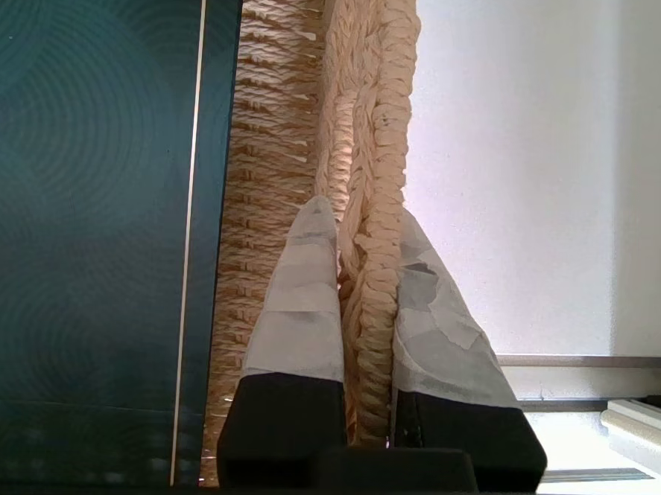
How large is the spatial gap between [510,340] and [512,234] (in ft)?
0.194

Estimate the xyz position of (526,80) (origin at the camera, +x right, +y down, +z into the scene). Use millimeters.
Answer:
(111, -95, 275)

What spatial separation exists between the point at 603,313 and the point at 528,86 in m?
0.138

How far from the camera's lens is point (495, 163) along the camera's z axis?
27.0 centimetres

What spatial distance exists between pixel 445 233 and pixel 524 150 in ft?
0.221

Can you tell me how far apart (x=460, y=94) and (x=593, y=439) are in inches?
8.42

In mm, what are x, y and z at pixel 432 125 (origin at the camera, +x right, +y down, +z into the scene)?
(55, -67, 263)

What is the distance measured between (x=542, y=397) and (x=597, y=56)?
0.655 ft

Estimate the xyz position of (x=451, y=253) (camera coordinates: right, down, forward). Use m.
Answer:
(0.065, 0.003, 0.264)

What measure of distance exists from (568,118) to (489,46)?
0.203 ft

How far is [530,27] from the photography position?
0.276 metres

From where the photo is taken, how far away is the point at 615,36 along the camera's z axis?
28.3 cm

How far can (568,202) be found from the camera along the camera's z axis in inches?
10.94

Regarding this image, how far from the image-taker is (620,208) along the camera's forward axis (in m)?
0.283

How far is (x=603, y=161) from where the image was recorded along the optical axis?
28.2 centimetres

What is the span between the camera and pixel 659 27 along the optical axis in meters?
0.285

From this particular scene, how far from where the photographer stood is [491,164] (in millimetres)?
270

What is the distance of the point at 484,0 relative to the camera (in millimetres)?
271
